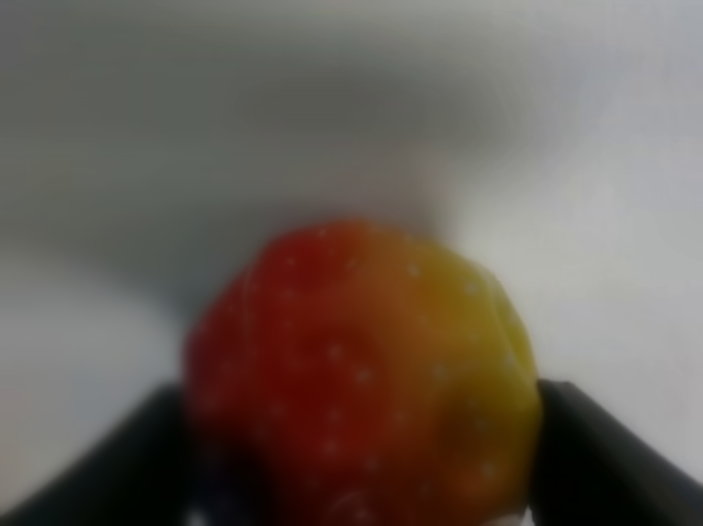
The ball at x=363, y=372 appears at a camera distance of 9 cm.
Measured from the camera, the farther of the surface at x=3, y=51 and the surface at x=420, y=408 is the surface at x=3, y=51.
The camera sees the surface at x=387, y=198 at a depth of 14 cm.
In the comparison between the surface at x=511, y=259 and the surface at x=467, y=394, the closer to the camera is the surface at x=467, y=394.
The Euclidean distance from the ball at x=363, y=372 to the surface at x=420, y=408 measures 1 cm.
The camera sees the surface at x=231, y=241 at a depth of 14 cm.
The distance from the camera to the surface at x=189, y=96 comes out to 13 cm.
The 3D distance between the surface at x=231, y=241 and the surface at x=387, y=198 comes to 3 cm.
